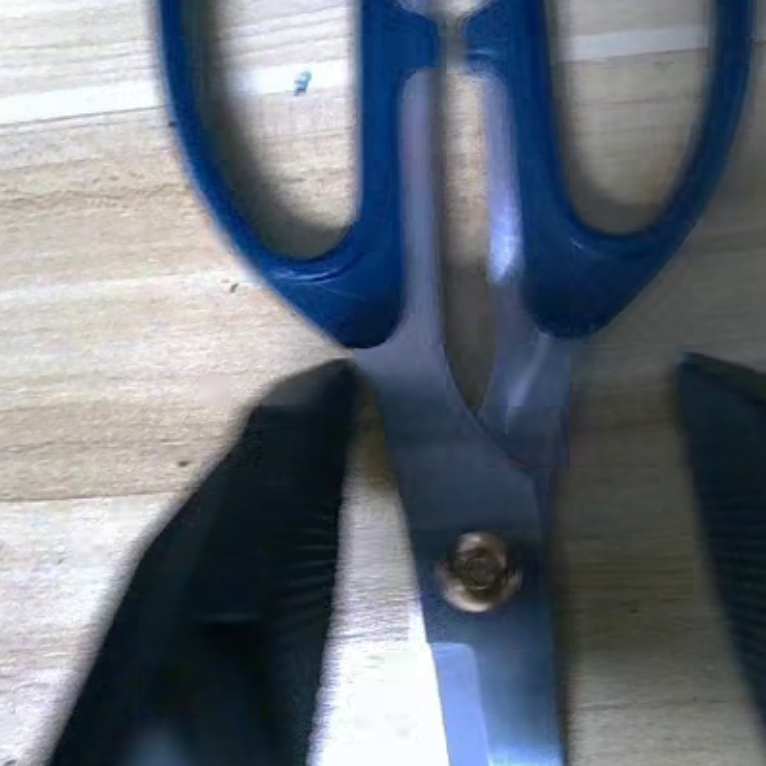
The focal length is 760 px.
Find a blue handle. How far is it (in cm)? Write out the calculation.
Position in the image: (351, 289)
Edges: (170, 102), (399, 97)
Size in the image = √((399 - 170)² + (102 - 97)²) = 229 px
Actual size ≈ 3.3 cm
Distance from the camera = focal length × actual size / size in the image = 760 × 3.3 / 229 = 11.0 cm
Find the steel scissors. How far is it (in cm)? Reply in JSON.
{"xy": [474, 472], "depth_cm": 9.9}
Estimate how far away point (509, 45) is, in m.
0.105
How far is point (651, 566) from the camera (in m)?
0.105
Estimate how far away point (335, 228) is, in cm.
11.0
